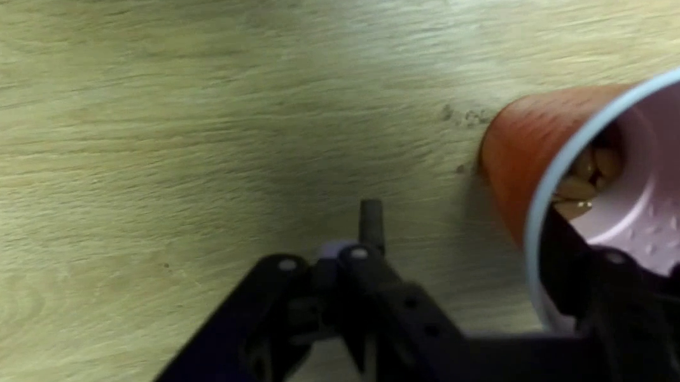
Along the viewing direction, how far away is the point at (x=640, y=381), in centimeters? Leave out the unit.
7.2
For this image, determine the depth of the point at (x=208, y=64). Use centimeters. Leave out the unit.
24.1
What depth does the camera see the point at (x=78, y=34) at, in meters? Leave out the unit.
0.239
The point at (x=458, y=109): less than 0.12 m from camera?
No
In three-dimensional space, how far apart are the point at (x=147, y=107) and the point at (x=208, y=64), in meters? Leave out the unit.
0.040
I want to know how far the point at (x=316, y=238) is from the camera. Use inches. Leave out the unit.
10.5
